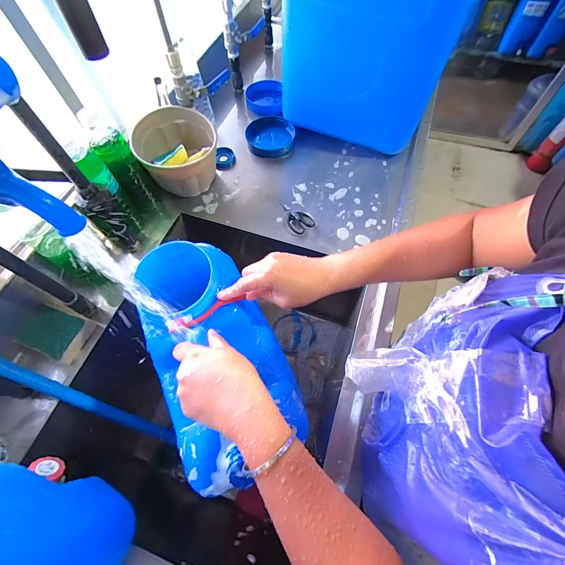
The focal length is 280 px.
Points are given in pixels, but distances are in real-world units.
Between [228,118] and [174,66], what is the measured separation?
1.054 feet

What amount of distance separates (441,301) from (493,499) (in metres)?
0.18

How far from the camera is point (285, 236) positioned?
59.0 cm

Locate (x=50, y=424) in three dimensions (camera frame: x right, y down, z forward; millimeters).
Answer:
(-512, 314, 630)

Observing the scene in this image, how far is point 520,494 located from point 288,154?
70.4 cm

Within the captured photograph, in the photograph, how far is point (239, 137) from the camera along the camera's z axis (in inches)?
35.36

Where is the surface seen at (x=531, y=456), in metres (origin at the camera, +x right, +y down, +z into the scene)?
(0.133, 0.093, 0.152)

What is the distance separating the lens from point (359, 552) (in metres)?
0.23

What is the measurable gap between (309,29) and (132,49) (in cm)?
37.7

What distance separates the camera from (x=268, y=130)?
72.5 cm

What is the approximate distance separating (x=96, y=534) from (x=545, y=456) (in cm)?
42.3

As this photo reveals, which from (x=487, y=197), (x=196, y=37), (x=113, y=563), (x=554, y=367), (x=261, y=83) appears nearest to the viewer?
(x=554, y=367)

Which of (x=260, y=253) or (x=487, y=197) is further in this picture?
(x=487, y=197)

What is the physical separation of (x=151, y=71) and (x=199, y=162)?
287 millimetres

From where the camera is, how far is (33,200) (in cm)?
18.6

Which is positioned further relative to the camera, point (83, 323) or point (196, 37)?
point (196, 37)

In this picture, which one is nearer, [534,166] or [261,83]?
[261,83]

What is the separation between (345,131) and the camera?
67.1 cm

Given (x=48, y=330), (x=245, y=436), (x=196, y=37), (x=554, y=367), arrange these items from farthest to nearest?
(x=196, y=37) > (x=48, y=330) > (x=245, y=436) > (x=554, y=367)

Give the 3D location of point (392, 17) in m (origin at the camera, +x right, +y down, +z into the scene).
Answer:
(0.182, -0.438, 0.470)

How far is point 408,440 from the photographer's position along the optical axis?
24.1 cm

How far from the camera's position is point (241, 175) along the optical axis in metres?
0.67

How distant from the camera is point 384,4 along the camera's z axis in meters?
0.46
